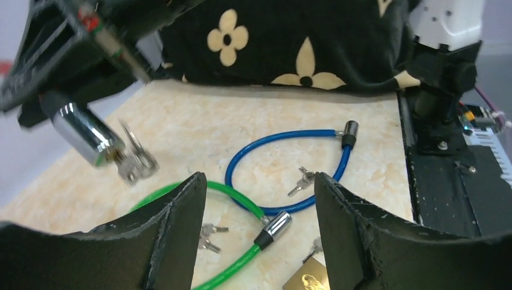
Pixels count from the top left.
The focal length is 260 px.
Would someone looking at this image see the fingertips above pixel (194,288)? Yes.
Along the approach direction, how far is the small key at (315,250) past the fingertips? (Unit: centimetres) That'd be 3.0 cm.
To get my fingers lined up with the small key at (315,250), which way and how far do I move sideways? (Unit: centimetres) 7.0 cm right, roughly.
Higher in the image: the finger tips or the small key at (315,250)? The finger tips are higher in the image.
